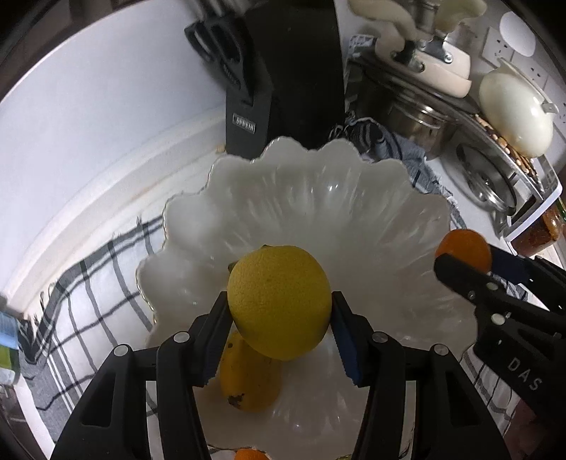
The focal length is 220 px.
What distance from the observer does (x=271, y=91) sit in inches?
6.55

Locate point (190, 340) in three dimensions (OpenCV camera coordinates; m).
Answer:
(-0.034, 0.038, 0.071)

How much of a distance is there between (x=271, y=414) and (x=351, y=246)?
175 millimetres

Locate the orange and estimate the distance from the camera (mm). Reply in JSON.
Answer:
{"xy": [463, 251], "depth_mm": 102}

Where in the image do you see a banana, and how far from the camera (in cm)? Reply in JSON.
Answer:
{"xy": [248, 382], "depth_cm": 12.1}

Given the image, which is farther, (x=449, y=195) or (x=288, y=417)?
(x=449, y=195)

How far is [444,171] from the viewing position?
0.999 ft

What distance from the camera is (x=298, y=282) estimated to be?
0.094m

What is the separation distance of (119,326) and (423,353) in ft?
0.865

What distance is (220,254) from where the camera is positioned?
7.70 inches

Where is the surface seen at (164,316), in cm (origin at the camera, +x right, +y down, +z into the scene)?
(-8.6, 5.7, 13.8)

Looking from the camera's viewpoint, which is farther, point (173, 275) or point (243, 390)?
point (173, 275)

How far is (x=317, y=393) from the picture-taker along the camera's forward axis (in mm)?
149

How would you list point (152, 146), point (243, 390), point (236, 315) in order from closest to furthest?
point (236, 315)
point (243, 390)
point (152, 146)

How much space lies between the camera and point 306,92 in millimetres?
191

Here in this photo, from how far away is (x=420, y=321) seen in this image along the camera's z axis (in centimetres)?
16.8

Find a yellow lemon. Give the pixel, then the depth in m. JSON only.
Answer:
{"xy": [279, 301], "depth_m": 0.090}

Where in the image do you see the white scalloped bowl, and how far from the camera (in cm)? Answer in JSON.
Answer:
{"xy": [318, 198], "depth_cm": 21.9}

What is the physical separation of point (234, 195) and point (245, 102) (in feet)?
0.353

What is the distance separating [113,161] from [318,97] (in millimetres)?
267

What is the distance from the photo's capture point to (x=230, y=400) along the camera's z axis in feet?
0.382
